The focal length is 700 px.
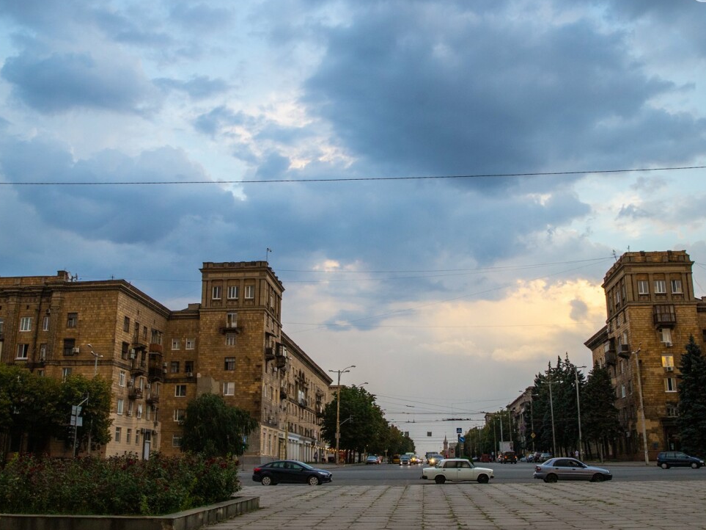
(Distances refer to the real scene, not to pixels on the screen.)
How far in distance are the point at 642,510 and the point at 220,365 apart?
60540 mm

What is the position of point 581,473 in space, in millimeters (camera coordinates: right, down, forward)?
(11781, 10782, 35792)

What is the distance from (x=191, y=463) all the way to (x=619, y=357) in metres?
70.7

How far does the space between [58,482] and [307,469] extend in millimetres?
23568

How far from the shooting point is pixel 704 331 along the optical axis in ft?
244

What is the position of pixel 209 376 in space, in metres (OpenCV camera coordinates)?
(-14.94, 11.60, 73.48)

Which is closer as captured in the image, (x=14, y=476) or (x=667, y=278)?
(x=14, y=476)

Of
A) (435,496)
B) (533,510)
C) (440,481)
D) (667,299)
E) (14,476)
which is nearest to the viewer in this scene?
(14,476)

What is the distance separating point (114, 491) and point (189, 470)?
8.87ft

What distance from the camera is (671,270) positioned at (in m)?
75.3

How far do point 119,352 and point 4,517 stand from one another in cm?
5466

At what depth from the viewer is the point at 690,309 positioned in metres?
73.4

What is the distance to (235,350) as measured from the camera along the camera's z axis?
73.6m

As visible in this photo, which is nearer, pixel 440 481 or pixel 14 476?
pixel 14 476

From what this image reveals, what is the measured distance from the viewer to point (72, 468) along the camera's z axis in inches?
560

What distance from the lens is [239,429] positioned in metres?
63.7

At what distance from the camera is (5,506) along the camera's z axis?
13.1m

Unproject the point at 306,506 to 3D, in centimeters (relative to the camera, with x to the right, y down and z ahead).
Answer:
(-136, 702, 2039)

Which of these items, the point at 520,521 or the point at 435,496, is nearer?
the point at 520,521

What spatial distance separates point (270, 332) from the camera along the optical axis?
3027 inches

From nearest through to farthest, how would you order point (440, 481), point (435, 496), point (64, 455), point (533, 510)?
point (533, 510) < point (435, 496) < point (440, 481) < point (64, 455)

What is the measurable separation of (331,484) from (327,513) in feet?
61.6

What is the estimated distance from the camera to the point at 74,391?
53553 mm
